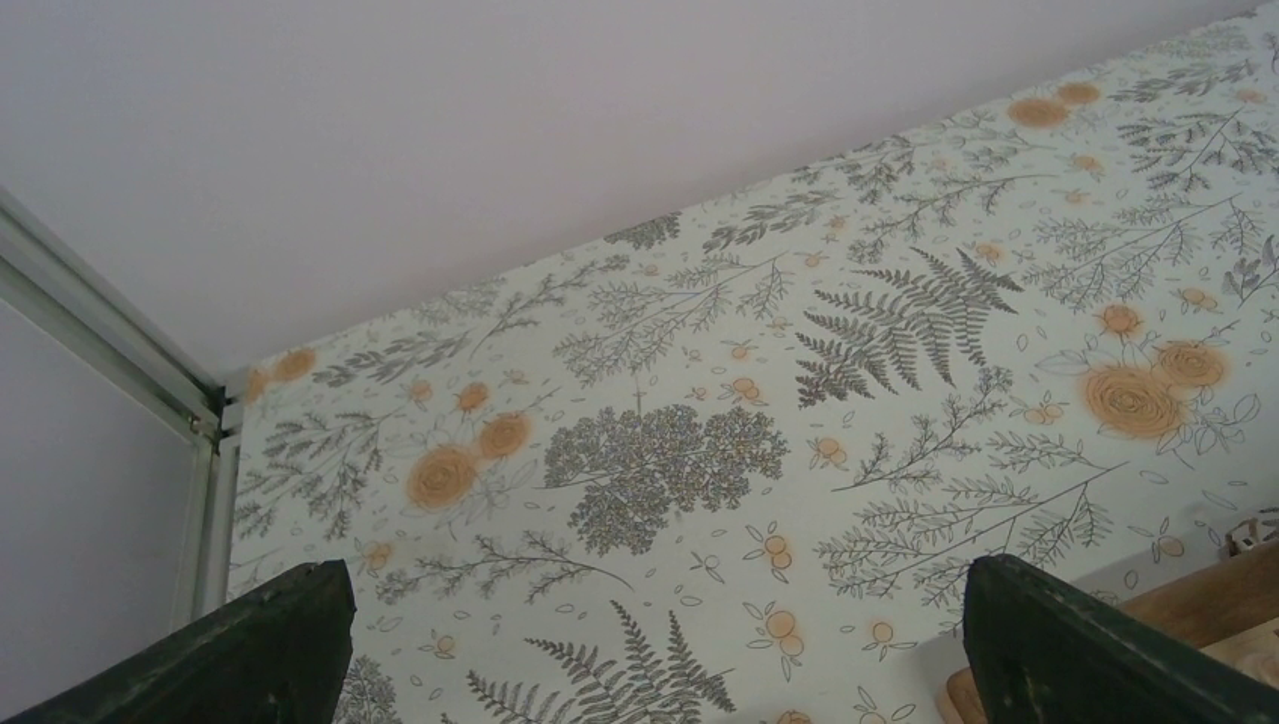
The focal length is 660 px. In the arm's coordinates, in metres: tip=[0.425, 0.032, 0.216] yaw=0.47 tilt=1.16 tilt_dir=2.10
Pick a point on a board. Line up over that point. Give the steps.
Board: at (1207, 604)
Spot straight below the gripper: below the image
Error right in the image ~ 0.181 m
Error up in the image ~ 0.053 m
Image right, in the arm's axes = (cos(yaw), sin(yaw)) = (cos(0.47), sin(0.47)) = (0.892, 0.453)
Image up, in the arm's axes = (-sin(yaw), cos(yaw)) = (-0.453, 0.892)
Move = error right * image right + error up * image up = 0.181 * (0.892, 0.453) + 0.053 * (-0.453, 0.892) = (0.137, 0.129) m
Target = tip + move = (0.425, 0.032) + (0.137, 0.129) = (0.562, 0.161) m
Length of the move = sqrt(0.137**2 + 0.129**2) = 0.188 m
Lined up to begin with (within 0.02 m)? 0.188 >= 0.02, so no
